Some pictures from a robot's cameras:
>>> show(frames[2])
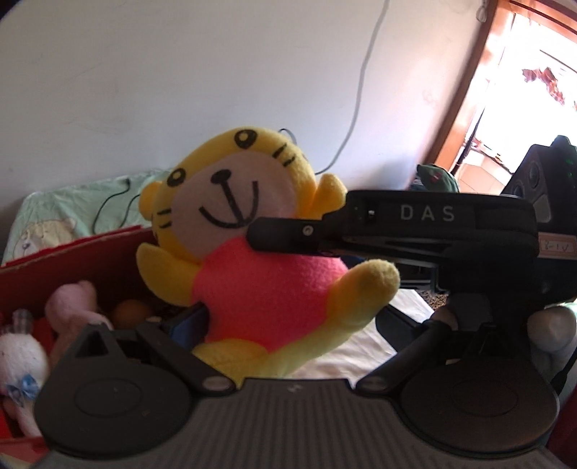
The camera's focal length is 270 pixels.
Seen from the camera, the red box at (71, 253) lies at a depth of 0.21 metres.
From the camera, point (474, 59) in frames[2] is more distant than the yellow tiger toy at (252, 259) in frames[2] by 0.80 metres.
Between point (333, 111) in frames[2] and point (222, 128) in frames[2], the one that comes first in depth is point (222, 128) in frames[2].
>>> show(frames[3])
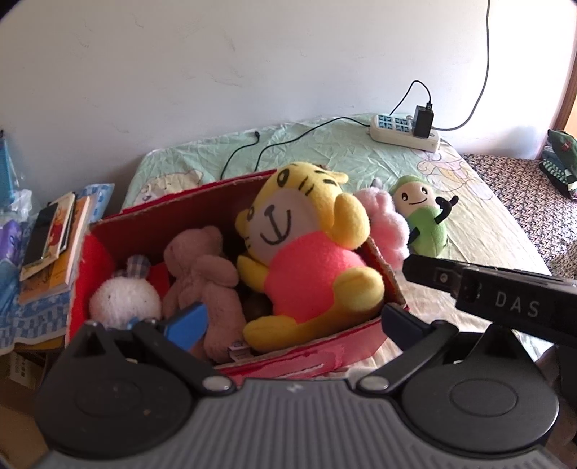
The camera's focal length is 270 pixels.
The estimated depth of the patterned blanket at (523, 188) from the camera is 0.68 metres.
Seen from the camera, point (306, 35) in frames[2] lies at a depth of 0.56 metres.
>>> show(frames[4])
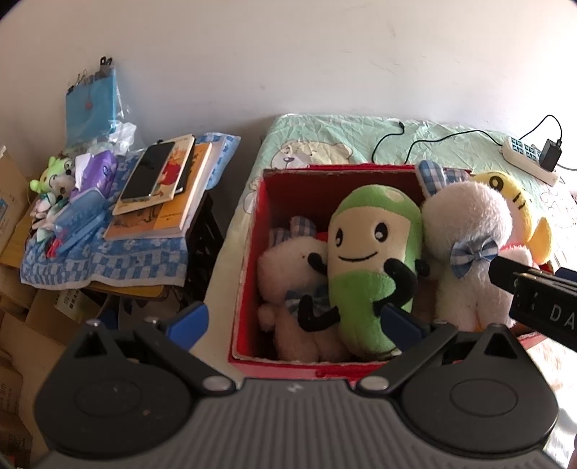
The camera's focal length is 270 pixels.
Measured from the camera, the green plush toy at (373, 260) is 0.17 metres away.
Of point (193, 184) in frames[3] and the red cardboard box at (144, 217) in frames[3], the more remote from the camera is point (193, 184) in frames[3].
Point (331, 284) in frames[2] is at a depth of 0.14 metres.
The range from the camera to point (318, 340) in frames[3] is 0.17 metres.
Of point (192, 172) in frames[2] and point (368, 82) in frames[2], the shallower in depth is point (192, 172) in frames[2].
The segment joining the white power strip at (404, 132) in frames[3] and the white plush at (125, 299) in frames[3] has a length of 0.60 metres.
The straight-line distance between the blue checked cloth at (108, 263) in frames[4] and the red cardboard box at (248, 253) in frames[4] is 0.34 metres.
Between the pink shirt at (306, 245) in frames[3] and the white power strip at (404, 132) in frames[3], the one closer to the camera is the pink shirt.
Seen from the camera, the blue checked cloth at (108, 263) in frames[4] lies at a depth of 0.38 metres.
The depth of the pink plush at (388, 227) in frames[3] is 0.30 metres.
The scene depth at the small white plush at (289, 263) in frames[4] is 0.21 metres.
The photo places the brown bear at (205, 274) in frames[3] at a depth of 0.24 metres.
